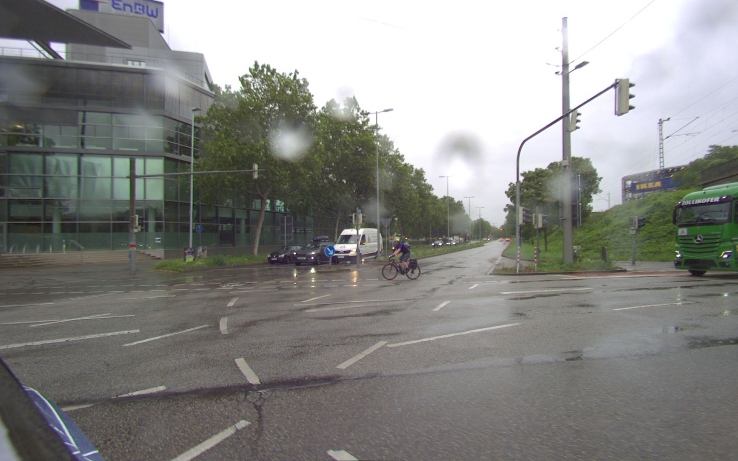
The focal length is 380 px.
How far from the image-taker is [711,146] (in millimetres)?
70230

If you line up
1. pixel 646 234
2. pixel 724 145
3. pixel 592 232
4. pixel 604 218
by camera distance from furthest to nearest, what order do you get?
pixel 724 145, pixel 604 218, pixel 592 232, pixel 646 234

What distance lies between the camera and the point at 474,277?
16582mm

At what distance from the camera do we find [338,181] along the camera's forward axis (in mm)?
44084

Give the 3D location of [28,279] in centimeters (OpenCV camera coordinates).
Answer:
(-1647, 238, 1885)

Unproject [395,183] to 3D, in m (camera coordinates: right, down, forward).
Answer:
(4.92, -6.70, 58.43)

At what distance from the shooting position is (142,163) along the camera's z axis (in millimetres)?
34802

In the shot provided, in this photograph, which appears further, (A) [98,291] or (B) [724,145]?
(B) [724,145]

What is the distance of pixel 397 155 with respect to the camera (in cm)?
5991

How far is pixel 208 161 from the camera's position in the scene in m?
32.5

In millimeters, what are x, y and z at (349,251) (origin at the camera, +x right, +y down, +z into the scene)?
(-989, 1474, 26618)

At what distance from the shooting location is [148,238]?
34.7m

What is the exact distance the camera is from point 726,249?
15086 mm

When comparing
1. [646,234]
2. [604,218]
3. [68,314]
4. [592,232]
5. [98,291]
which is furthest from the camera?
[604,218]

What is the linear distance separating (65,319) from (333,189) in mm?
35183

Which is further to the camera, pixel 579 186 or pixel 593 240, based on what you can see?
pixel 593 240

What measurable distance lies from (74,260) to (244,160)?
14.3 meters

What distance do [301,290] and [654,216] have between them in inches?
1376

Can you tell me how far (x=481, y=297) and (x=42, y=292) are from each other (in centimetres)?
1522

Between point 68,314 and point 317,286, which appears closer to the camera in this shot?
point 68,314

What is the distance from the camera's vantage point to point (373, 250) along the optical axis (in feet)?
96.9

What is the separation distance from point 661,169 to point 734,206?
31.2 metres

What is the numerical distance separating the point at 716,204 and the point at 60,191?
2164 inches
